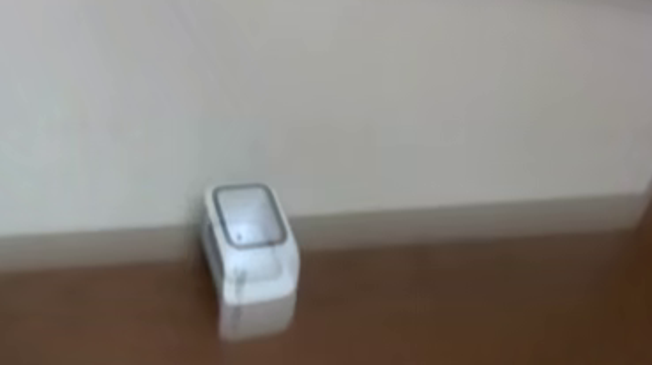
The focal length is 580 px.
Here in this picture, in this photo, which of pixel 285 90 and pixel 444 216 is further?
pixel 444 216

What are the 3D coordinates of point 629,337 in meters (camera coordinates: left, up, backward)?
(-0.375, -0.194, -0.737)

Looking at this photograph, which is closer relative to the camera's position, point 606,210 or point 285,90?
point 285,90

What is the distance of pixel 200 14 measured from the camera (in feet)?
1.887

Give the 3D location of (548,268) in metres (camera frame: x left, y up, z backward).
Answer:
(-0.307, -0.122, -0.825)

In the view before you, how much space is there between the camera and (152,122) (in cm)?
61.6

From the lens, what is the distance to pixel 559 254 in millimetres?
864

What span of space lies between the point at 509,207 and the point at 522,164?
77 mm

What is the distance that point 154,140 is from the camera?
62.9 cm

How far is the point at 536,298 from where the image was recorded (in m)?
0.758

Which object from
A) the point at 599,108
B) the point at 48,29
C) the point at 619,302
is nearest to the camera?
the point at 48,29

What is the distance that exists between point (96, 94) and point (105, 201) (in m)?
0.136

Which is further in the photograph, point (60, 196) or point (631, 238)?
point (631, 238)

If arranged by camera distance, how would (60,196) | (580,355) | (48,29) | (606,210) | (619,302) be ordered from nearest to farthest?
1. (48,29)
2. (60,196)
3. (580,355)
4. (619,302)
5. (606,210)

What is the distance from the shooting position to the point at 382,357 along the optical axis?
0.609 meters

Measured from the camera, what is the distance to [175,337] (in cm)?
56.0

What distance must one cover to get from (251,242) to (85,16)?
10.99 inches

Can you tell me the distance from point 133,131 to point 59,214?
134mm

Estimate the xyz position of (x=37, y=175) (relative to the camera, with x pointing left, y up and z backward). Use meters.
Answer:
(0.311, 0.008, -0.593)

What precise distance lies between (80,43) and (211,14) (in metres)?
0.131

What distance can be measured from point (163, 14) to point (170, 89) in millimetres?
79

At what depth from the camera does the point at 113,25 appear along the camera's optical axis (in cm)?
54.5

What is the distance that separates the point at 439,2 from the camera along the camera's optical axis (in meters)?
0.685
